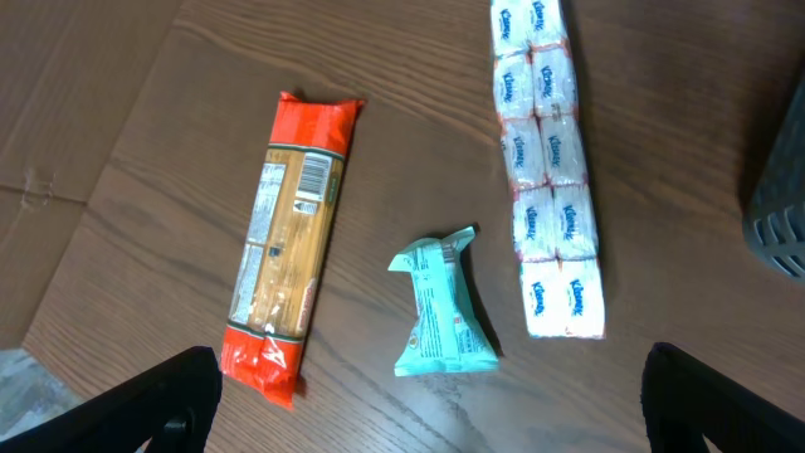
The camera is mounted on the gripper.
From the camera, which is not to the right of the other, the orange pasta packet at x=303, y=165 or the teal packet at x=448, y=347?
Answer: the orange pasta packet
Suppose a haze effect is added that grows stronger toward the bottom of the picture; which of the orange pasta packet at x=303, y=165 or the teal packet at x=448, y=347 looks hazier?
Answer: the teal packet
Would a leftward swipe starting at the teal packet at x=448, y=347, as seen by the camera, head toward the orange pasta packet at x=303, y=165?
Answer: yes
